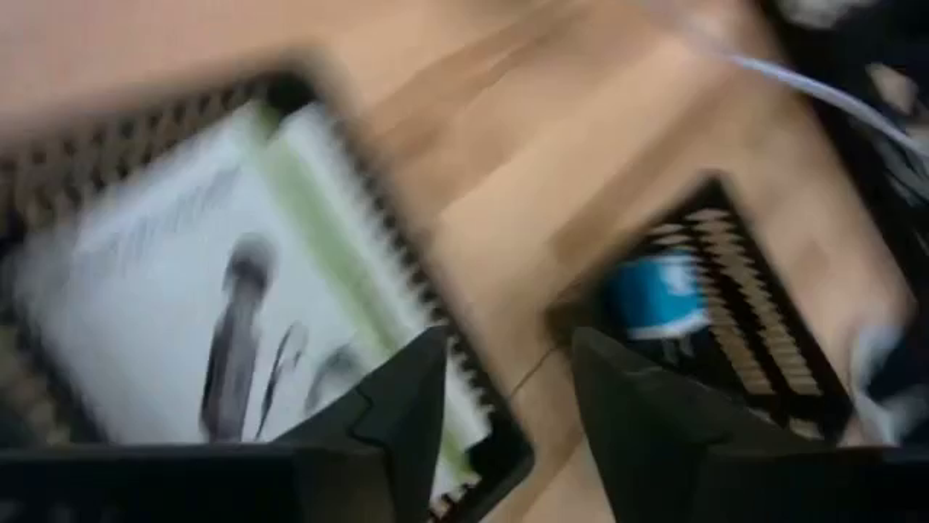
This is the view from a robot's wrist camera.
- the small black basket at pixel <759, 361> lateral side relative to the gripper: Right
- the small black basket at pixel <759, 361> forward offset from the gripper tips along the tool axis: 4.7 inches
